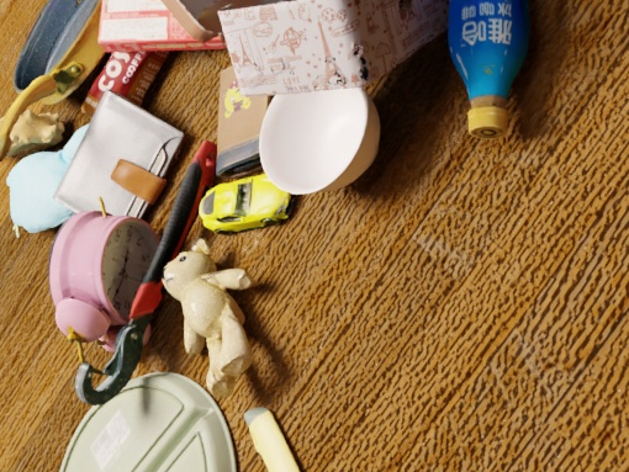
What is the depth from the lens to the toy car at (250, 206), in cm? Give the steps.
Opposite edges: (198, 216), (291, 195)
Physical span across the line of sight ~ 8.8 cm
Span in pixels = sqrt((291 - 198)**2 + (216 - 195)**2) = 95 px
Focal length ~ 1130 px
Distance from the camera = focal length * physical span / span in pixels = 1130 * 8.8 / 95 = 104.7 cm
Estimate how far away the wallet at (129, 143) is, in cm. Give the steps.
Opposite edges: (137, 105), (79, 212)
Physical span across the line of sight ~ 12.5 cm
Span in pixels = sqrt((137 - 79)**2 + (212 - 105)**2) = 122 px
Distance from the camera = focal length * physical span / span in pixels = 1130 * 12.5 / 122 = 115.8 cm
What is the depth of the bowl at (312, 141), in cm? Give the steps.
Opposite edges: (258, 139), (379, 139)
Physical span across the line of sight ~ 10.4 cm
Span in pixels = 379 - 258 = 121 px
Distance from the camera = focal length * physical span / span in pixels = 1130 * 10.4 / 121 = 97.1 cm
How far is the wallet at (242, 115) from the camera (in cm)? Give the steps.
Opposite edges: (231, 67), (226, 177)
Physical span across the line of sight ~ 10.6 cm
Span in pixels = sqrt((231 - 226)**2 + (177 - 67)**2) = 110 px
Distance from the camera = focal length * physical span / span in pixels = 1130 * 10.6 / 110 = 108.9 cm
